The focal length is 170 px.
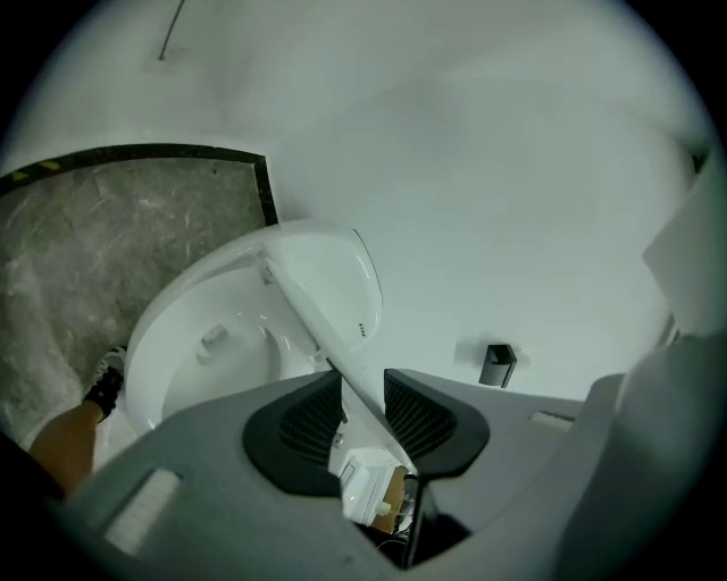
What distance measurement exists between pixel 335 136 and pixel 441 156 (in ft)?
1.383

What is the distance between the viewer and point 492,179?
0.443 metres

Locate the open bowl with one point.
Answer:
(206, 342)

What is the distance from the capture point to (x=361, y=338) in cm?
50.4

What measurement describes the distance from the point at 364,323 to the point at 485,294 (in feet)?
1.647

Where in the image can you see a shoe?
(106, 380)

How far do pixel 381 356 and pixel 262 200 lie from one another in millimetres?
1057

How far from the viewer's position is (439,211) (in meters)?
0.552

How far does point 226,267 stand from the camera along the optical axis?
0.864 feet

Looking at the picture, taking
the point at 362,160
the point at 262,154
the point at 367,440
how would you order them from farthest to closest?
the point at 367,440 > the point at 262,154 > the point at 362,160

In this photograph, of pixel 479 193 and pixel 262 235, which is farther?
pixel 479 193

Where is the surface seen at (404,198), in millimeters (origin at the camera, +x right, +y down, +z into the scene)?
(155, -332, 574)

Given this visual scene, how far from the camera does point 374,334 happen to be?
51.5 cm

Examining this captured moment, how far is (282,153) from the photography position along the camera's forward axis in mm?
652

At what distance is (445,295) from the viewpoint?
25.74 inches

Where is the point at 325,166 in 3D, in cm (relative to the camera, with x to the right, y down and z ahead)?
(-15.5, -51.4, 62.0)

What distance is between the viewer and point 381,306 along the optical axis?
0.482 meters

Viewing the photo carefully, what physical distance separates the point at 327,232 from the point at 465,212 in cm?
48.9

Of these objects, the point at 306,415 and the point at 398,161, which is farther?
the point at 398,161
